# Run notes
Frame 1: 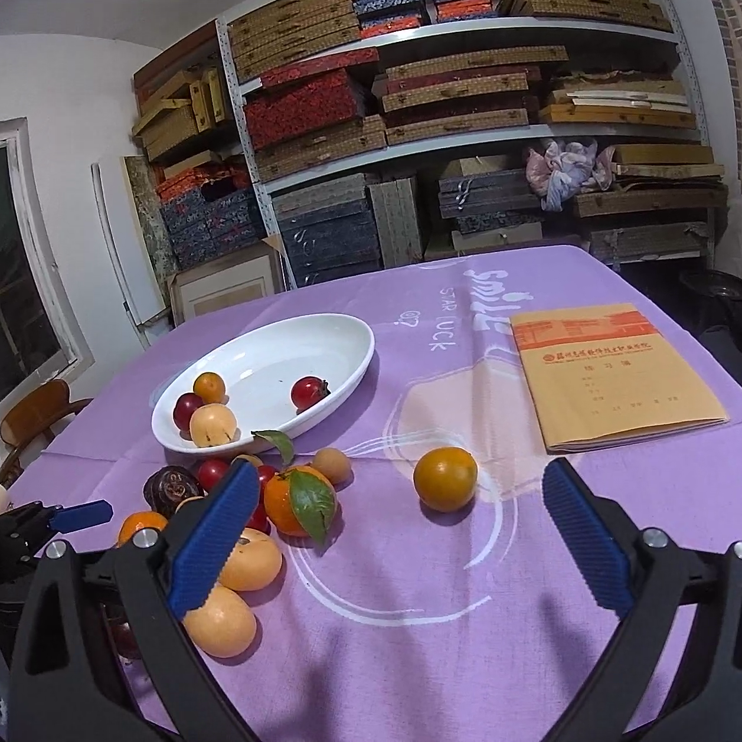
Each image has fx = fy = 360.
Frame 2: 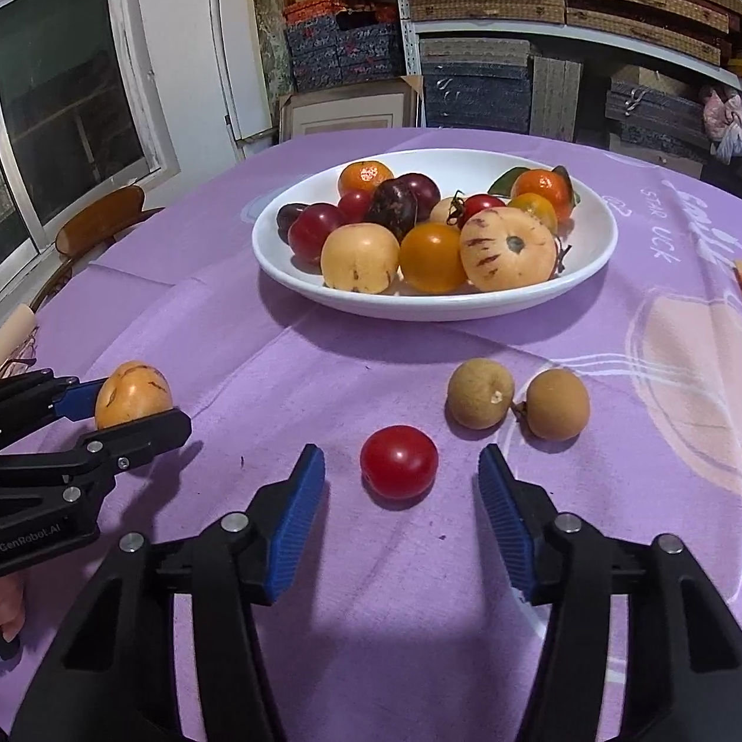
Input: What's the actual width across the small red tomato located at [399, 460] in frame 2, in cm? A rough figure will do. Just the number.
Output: 3
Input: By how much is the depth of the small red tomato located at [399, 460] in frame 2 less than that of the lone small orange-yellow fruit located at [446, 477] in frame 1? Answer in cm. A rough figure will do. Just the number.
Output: 7
